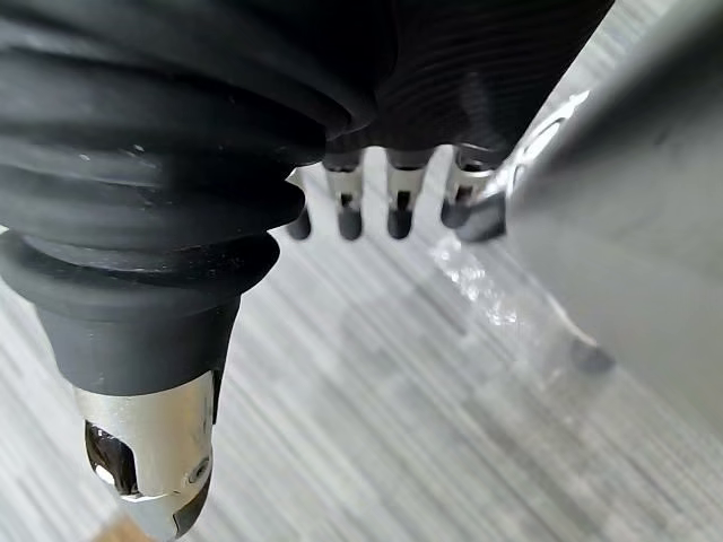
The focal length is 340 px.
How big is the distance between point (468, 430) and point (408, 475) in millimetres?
159

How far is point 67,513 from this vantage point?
97.7 cm

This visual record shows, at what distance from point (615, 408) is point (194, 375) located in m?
0.729

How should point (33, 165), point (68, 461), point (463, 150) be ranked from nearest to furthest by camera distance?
1. point (33, 165)
2. point (463, 150)
3. point (68, 461)

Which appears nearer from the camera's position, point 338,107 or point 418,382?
point 338,107

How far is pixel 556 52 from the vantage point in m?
0.075

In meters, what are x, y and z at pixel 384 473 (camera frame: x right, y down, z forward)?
(0.066, 0.391, 0.702)

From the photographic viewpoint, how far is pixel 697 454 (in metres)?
0.564

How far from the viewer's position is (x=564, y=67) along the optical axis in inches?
3.19

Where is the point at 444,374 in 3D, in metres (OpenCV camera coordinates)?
(0.171, 0.170, 0.637)

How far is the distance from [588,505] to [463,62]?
32.20 inches

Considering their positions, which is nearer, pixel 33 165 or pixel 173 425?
pixel 33 165

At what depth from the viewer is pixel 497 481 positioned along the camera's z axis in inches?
25.58

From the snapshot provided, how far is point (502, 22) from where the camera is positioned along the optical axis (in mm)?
68

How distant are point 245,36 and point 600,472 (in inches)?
31.99

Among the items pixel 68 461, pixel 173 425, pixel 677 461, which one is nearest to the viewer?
pixel 173 425

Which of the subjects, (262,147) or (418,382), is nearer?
(262,147)

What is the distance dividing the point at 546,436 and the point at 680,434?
0.211 metres

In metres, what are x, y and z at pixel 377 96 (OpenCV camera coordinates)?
(0.006, -0.045, 0.082)

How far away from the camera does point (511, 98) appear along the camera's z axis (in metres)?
0.091

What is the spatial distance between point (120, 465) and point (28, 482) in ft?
4.766

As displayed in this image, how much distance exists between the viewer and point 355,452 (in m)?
0.709

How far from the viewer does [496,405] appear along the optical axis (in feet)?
2.051
